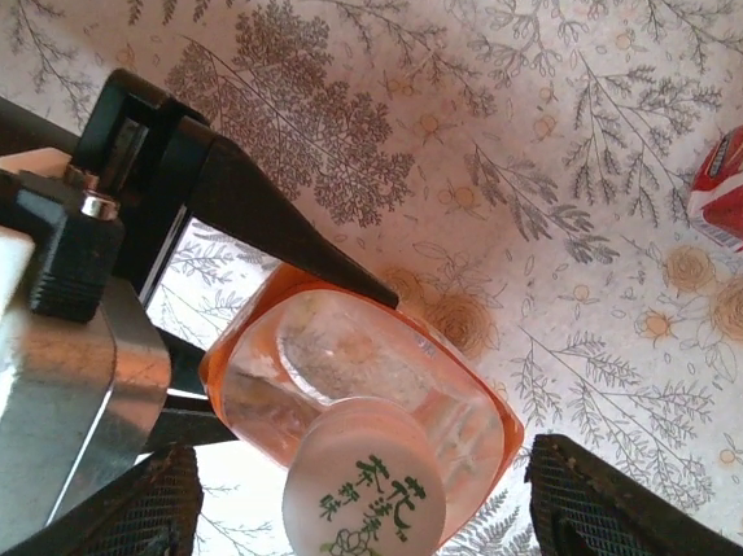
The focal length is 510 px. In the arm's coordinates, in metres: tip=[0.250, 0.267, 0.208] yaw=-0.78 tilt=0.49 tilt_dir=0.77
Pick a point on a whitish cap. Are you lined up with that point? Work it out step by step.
Whitish cap: pixel (365, 495)
Going straight down, the gripper lands at: (365, 462)
Error right in the picture ~ 0.000 m
Error up in the picture ~ -0.004 m
Picture right, in the arm's axes = (cos(yaw), sin(yaw)) = (cos(-0.78), sin(-0.78)) = (0.711, -0.703)
Picture up, in the arm's axes = (-sin(yaw), cos(yaw)) = (0.703, 0.711)
Move = error right * picture right + error up * picture up = 0.000 * (0.711, -0.703) + (-0.004) * (0.703, 0.711) = (-0.003, -0.003) m
New position = tip + move = (0.250, 0.267) + (-0.003, -0.003) = (0.247, 0.264) m
Length of the move = sqrt((-0.003)**2 + (-0.003)**2) = 0.004 m
Lined up (within 0.02 m)? 0.004 < 0.02, so yes
